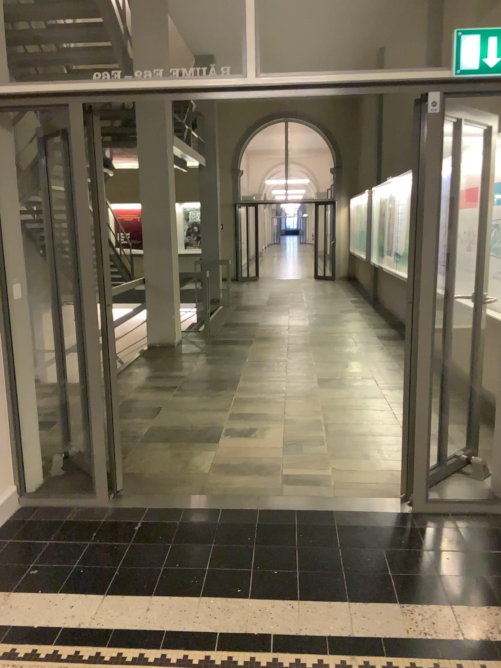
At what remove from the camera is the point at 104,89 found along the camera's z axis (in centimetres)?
278

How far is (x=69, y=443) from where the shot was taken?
3.82m

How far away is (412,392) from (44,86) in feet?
7.80

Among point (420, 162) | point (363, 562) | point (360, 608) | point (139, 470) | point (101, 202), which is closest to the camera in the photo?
point (360, 608)

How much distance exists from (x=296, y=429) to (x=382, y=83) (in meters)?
2.50

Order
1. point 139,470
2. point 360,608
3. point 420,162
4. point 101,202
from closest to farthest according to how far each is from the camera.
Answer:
point 360,608 → point 420,162 → point 101,202 → point 139,470

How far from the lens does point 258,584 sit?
2.45 m

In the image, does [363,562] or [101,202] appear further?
[101,202]

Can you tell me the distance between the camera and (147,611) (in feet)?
7.48

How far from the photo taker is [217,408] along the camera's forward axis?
4.80 m

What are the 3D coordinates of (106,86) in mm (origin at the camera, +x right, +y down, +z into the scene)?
(-693, -1194, 2766)

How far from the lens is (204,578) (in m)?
2.50

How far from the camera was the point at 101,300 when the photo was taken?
3.11 metres

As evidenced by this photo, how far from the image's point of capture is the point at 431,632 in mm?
2150

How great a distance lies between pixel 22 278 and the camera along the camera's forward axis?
127 inches

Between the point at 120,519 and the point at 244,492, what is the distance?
71 centimetres

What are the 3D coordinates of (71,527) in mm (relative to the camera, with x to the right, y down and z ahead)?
(-912, 987, 2949)

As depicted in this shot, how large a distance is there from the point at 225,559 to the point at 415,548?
0.88 metres

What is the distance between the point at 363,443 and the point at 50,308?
7.49ft

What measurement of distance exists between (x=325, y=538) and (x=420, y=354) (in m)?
1.02

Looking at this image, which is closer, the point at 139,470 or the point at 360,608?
the point at 360,608

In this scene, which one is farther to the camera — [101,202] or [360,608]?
[101,202]

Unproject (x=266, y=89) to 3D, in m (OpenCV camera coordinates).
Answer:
(0.08, -1.16, 2.72)
